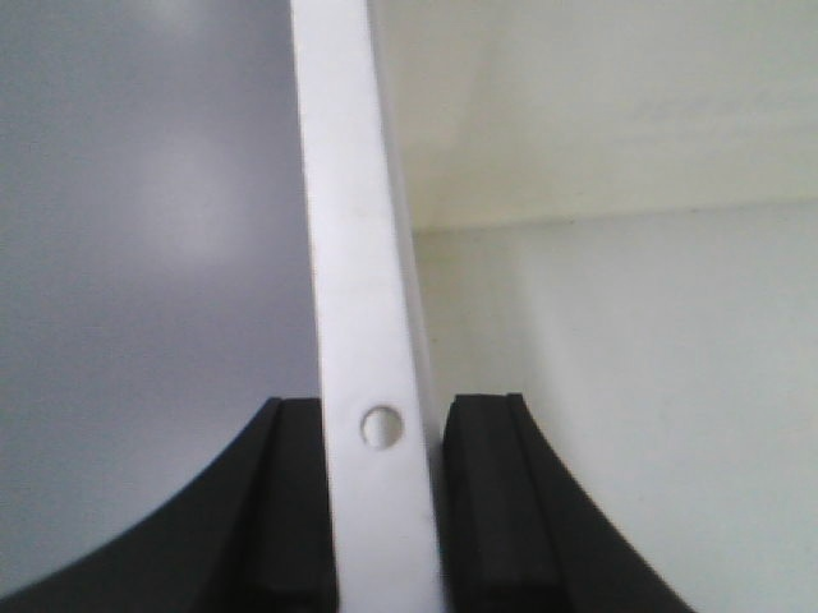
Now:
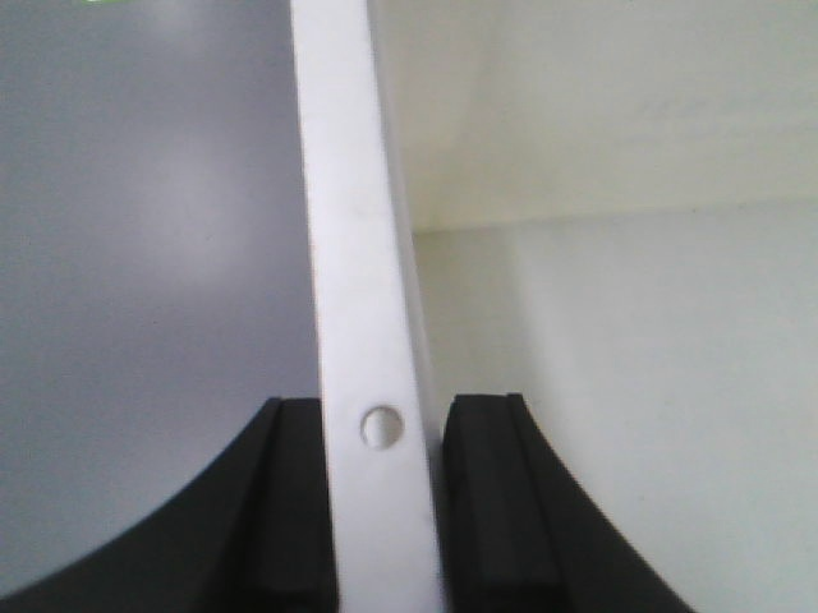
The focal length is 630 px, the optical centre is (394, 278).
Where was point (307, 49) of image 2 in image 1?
moved
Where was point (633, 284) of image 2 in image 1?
[608, 245]
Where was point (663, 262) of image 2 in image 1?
[637, 225]
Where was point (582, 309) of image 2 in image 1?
[560, 269]
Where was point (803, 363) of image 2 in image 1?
[769, 319]
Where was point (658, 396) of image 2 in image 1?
[631, 348]
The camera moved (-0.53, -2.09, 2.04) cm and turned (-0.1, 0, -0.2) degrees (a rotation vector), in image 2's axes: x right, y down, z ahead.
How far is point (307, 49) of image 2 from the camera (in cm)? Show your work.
Same point in image 1: it moved, so can't triangulate
Estimated depth ≈ 11.0 cm
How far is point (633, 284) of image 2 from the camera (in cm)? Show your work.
Same point in image 1: (608, 245)
Lens distortion: small
Corrected for the turn = (608, 245) rotated by (0.1, 0, 0.2) degrees = (608, 245)
Parallax in y = 245 - 284 = -39 px
Pixels from centre = 245 - 278 = -33 px
Depth = (focal length * move down - pixels from centre * move ahead) / parallax = (630 * (-2.09) - (-33) * 2.04) / (-39) = (-1316.7 - (-67.32)) / (-39) = -1249.38 / (-39) = 32.0 cm
